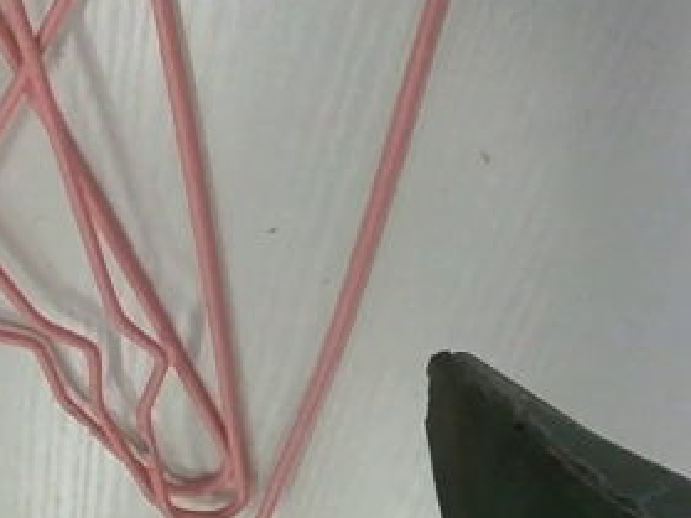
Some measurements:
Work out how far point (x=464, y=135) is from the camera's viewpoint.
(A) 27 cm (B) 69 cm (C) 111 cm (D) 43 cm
(A) 27 cm
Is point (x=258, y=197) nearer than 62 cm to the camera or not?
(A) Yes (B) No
(A) Yes
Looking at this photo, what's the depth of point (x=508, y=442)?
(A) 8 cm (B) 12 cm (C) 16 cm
(B) 12 cm
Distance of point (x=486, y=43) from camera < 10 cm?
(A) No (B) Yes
(A) No
